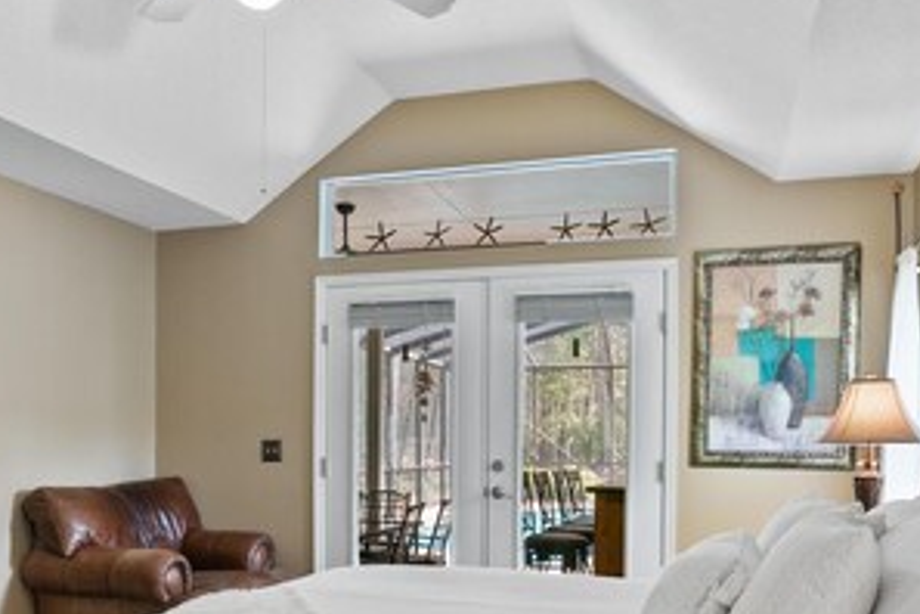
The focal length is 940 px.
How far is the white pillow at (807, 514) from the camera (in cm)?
234.0
